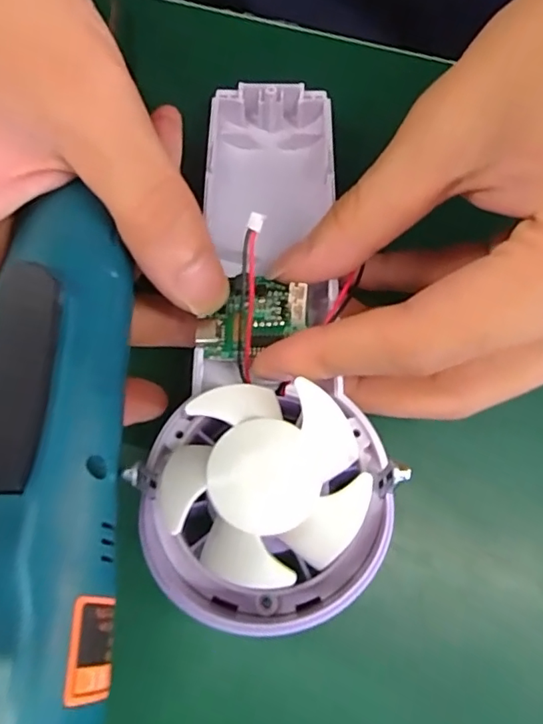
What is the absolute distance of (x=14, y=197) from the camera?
0.130 metres

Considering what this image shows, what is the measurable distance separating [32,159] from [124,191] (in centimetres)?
2.4

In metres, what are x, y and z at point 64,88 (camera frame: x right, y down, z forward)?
(-0.047, -0.062, 0.119)

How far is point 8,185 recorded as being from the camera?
0.419 feet

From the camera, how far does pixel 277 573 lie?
11.4 cm

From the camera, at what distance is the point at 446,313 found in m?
0.114

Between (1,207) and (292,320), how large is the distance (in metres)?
0.081

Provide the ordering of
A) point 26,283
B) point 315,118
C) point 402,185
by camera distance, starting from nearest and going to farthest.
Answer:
point 26,283, point 402,185, point 315,118

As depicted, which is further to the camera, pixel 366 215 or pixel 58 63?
pixel 366 215

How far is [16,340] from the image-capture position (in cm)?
10.8

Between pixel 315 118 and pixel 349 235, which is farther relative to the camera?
pixel 315 118

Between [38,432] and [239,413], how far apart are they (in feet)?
0.151

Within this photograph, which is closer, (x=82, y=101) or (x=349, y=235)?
(x=82, y=101)

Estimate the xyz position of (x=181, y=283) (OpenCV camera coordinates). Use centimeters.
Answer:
(-2.4, -2.1, 14.3)

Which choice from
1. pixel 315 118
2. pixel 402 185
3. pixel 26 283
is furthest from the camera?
pixel 315 118

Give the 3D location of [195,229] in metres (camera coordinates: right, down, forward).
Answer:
(-0.020, -0.035, 0.140)

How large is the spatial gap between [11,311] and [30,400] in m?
0.020

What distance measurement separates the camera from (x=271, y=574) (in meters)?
0.115

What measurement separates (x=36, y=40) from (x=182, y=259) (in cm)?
5.8

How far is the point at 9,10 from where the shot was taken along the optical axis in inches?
4.59

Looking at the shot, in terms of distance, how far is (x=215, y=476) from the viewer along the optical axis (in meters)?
0.122

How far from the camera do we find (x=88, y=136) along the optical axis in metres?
0.123

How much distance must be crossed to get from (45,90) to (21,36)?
1.2 cm
